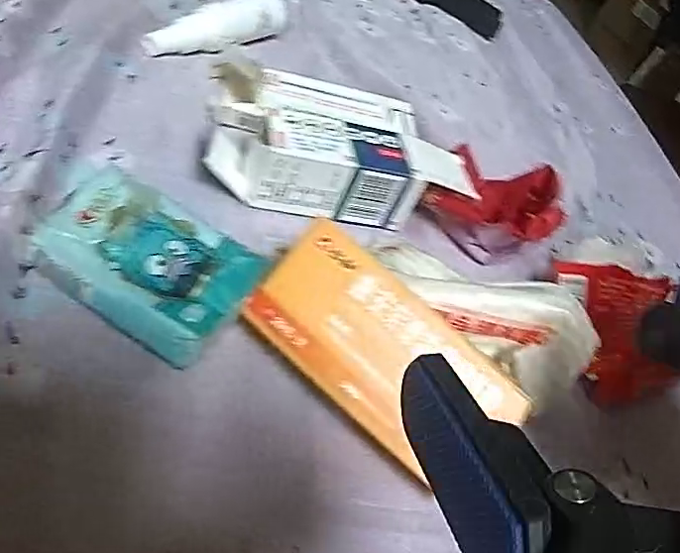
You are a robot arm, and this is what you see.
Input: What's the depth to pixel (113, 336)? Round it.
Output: About 20 centimetres from the camera.
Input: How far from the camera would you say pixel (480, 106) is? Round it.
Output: 44 centimetres from the camera.
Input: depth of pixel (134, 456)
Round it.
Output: Approximately 18 centimetres.
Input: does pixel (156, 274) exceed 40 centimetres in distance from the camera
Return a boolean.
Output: false
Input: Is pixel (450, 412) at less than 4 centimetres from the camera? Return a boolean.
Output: false
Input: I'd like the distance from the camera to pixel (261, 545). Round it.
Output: That's 18 centimetres.
